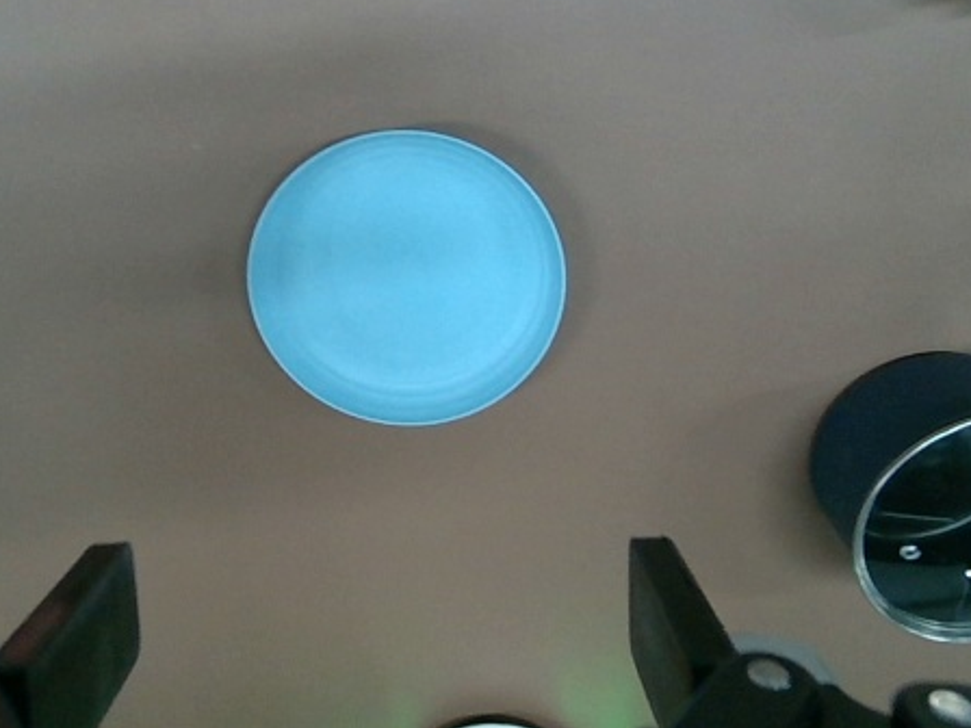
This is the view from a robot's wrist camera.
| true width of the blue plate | 8 inches. |
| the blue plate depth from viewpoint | 21 inches. |
